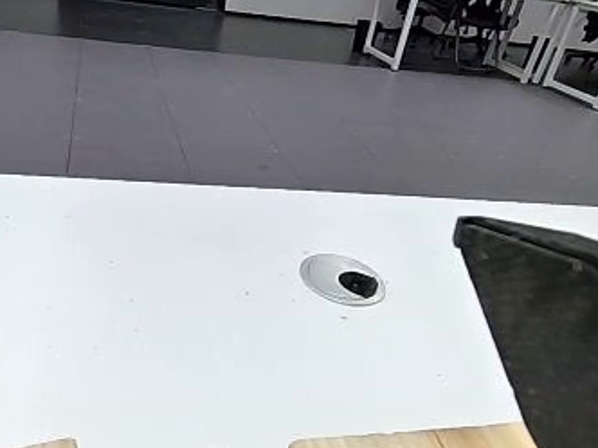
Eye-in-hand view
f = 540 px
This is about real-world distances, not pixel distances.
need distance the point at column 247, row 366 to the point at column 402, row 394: They're about 9.0 centimetres apart.
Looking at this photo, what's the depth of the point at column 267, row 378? About 30.8 centimetres.
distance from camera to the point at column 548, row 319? About 7.8 centimetres.
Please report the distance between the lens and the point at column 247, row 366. I'd say 31.3 centimetres.
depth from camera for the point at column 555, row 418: About 7.7 centimetres from the camera.
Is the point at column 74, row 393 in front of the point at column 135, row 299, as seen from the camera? Yep
